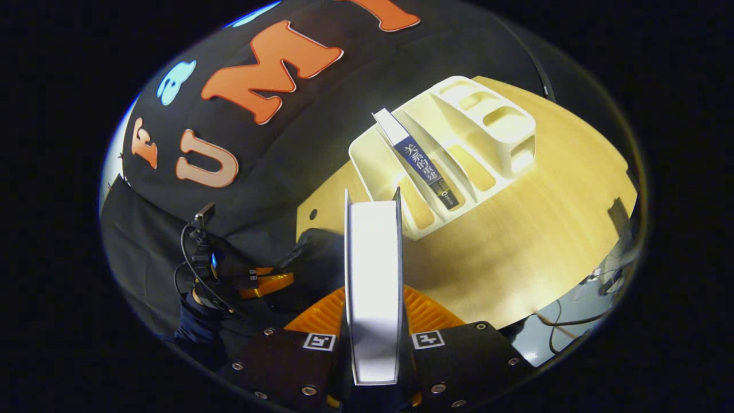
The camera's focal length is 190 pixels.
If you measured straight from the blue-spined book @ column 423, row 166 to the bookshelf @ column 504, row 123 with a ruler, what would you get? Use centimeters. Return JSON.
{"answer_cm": 22.7}
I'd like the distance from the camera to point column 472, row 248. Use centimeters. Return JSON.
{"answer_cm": 35.2}
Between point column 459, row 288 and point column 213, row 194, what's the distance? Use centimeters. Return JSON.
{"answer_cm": 96.2}
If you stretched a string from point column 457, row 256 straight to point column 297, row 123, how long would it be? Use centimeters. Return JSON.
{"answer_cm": 61.9}
